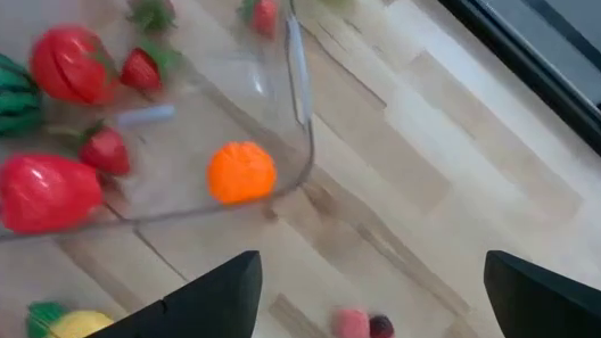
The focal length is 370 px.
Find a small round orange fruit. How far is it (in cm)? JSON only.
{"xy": [240, 171], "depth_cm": 27.5}
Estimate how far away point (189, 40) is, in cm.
32.7
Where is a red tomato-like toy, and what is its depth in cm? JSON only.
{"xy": [71, 62], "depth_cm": 25.4}
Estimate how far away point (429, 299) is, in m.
0.325
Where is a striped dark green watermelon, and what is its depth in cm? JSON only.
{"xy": [13, 90], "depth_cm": 24.8}
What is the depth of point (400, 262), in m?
0.326
